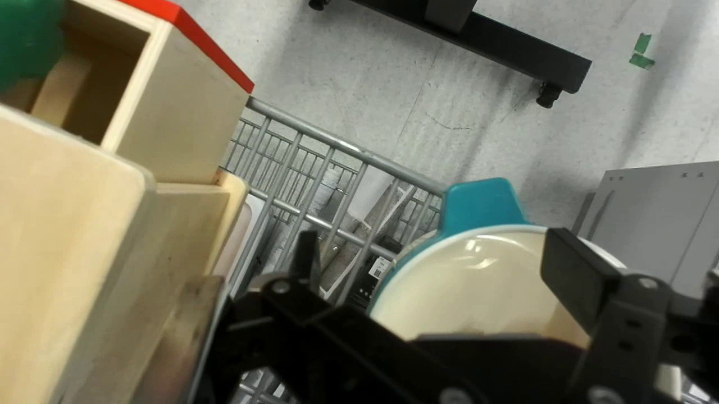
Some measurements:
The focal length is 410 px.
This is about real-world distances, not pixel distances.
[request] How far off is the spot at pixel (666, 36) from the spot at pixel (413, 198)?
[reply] around 66.9 centimetres
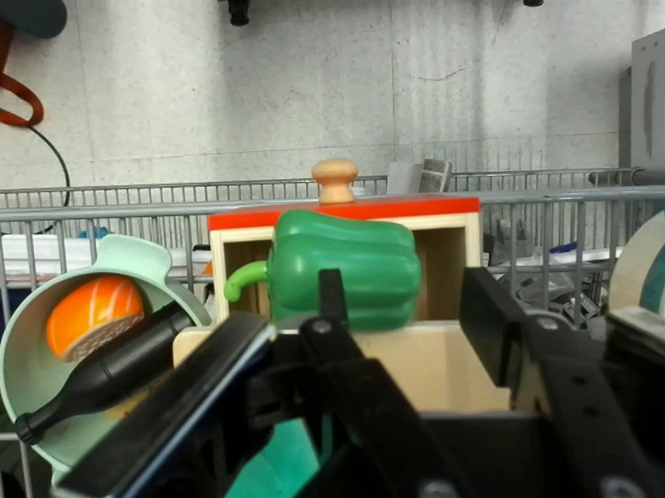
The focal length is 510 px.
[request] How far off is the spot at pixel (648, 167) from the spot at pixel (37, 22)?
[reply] around 110.1 centimetres
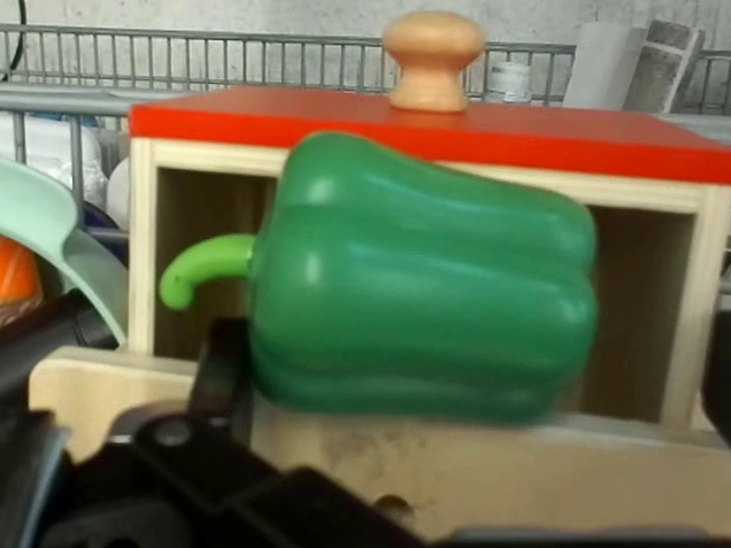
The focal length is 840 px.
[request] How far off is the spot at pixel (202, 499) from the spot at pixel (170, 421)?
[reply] around 1.9 centimetres
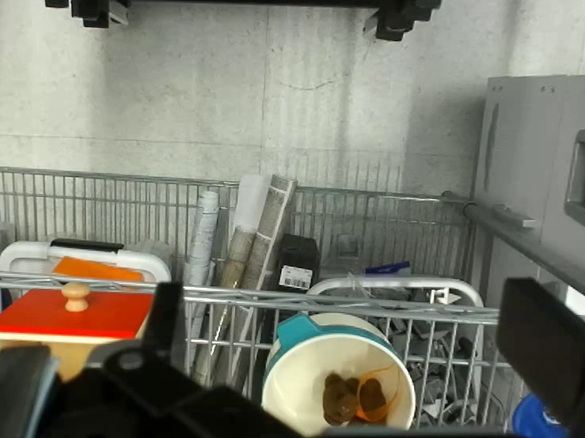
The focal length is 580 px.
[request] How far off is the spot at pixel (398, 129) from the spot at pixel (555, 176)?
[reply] around 39.4 centimetres
